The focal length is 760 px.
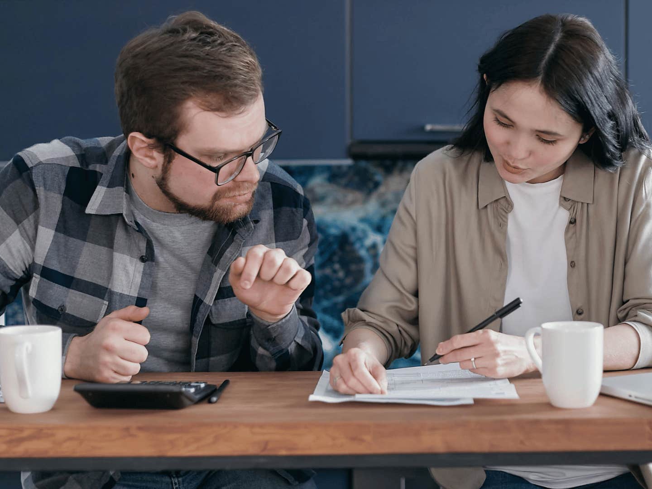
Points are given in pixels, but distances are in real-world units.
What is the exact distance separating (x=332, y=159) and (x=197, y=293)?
78 cm

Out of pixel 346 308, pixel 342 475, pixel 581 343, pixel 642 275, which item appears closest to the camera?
pixel 581 343

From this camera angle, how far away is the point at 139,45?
1495mm

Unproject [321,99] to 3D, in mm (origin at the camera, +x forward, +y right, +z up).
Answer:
(2137, -14, 408)

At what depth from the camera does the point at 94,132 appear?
2140 mm

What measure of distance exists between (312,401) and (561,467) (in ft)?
1.89

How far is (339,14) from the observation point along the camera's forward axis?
2116mm

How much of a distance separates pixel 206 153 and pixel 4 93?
1018mm

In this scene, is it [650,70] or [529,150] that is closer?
[529,150]

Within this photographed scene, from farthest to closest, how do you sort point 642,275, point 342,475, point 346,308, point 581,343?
point 346,308 > point 342,475 > point 642,275 > point 581,343

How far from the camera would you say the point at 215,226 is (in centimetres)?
159

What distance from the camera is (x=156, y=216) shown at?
1574mm

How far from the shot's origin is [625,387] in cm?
109

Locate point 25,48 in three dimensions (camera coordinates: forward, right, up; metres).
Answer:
(2.11, -0.84, 0.55)

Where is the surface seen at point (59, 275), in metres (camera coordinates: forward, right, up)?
(1.51, -0.53, -0.06)

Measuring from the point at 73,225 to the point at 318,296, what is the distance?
1.15 metres

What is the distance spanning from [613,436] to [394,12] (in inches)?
57.8

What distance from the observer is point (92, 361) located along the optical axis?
1190 mm

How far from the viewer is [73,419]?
996 mm

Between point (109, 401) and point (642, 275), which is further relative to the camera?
point (642, 275)

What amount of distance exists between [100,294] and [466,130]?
2.78 feet

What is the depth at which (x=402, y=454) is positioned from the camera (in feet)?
3.18
